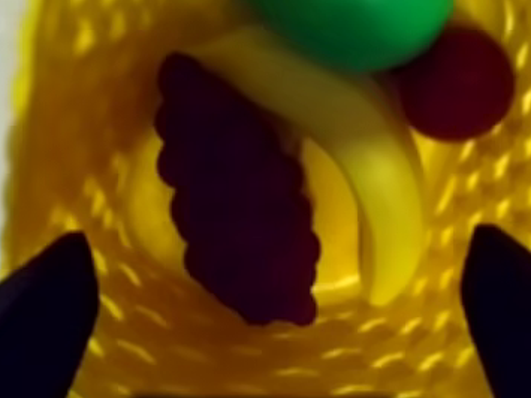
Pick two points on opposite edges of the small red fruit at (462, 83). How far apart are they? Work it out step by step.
Physical size ≈ 4.5 cm
Edge pixels: (411, 125), (503, 50)
Size in the image = √((503 - 411)² + (125 - 50)²) = 119 px
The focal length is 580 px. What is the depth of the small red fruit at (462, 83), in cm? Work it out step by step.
Distance from the camera = focal length × physical size / size in the image = 580 × 4.5 / 119 = 21.9 cm
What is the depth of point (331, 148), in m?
0.215
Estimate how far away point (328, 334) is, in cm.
23.7
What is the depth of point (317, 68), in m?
0.204
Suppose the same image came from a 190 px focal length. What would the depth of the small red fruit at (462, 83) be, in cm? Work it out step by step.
Distance from the camera = focal length × physical size / size in the image = 190 × 4.5 / 119 = 7.2 cm
